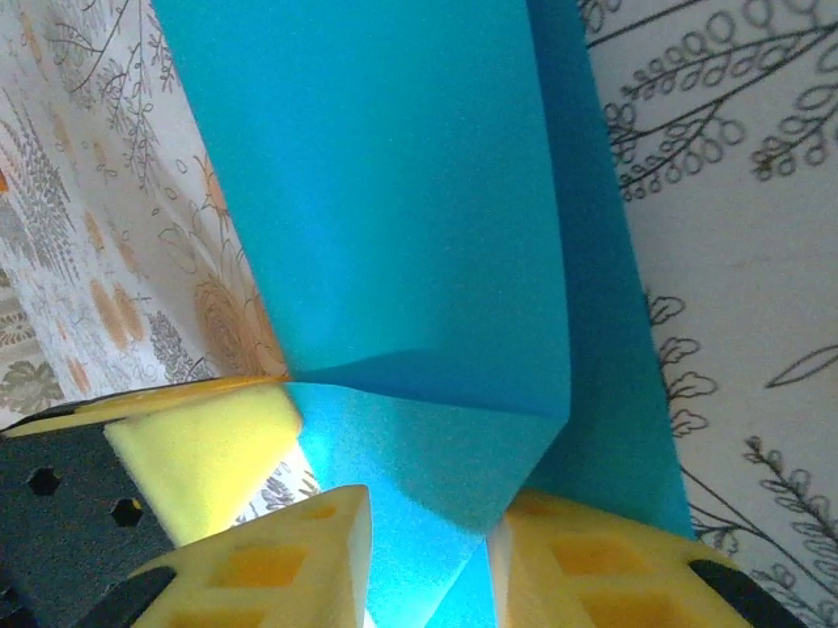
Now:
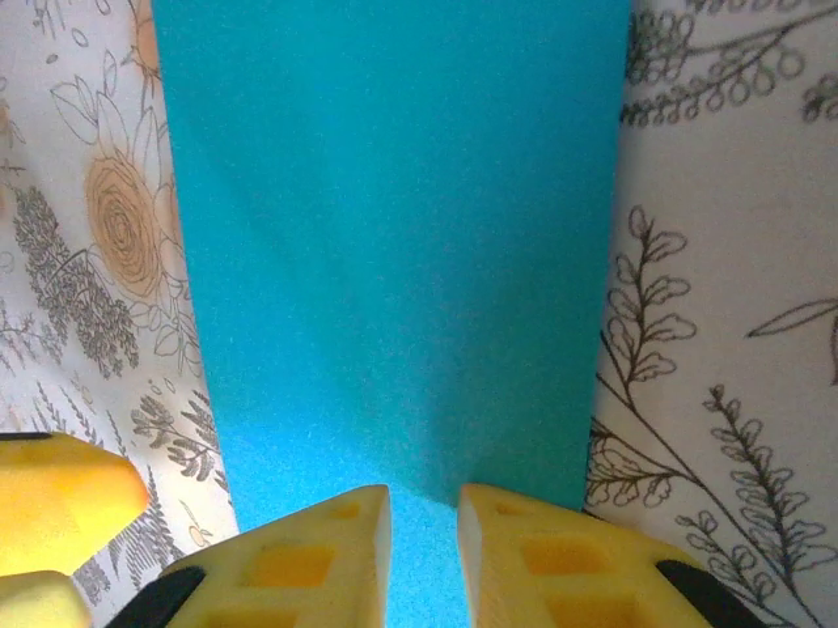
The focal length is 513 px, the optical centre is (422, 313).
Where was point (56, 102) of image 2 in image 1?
[164, 244]
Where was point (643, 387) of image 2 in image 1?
[682, 443]
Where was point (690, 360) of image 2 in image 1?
[719, 414]
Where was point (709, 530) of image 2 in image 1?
[788, 584]
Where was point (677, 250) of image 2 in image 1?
[678, 312]
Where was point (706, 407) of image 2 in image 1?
[748, 459]
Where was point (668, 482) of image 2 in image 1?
[732, 535]
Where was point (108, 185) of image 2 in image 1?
[209, 304]
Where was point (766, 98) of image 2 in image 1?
[718, 165]
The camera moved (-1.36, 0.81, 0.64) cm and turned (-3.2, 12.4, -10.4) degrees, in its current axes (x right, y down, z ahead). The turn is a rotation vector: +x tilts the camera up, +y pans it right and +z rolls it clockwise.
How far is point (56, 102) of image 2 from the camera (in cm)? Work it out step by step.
Match in image 1: (164, 244)
Lens distortion: small
Without the rotation = (164, 244) rotated by (3.2, -12.4, 10.4) degrees = (25, 138)
Parallax in y = 138 - 102 = 36 px
Pixels from centre = 138 - 313 = -175 px
Depth = (focal length * move down - pixels from centre * move ahead) / parallax = (513 * 0.81 - (-175) * 0.64) / 36 = (415.53 - (-112)) / 36 = 527.53 / 36 = 14.7 cm
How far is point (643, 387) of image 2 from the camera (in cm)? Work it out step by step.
Match in image 1: (682, 443)
Lens distortion: small
Without the rotation = (682, 443) rotated by (3.2, -12.4, 10.4) degrees = (530, 436)
Parallax in x = 530 - 643 = -113 px
Pixels from centre = 530 - 422 = 108 px
Depth = (focal length * move right - pixels from centre * move ahead) / parallax = (513 * (-1.36) - 108 * 0.64) / (-113) = (-697.68 - 69.12) / (-113) = -766.8 / (-113) = 6.8 cm
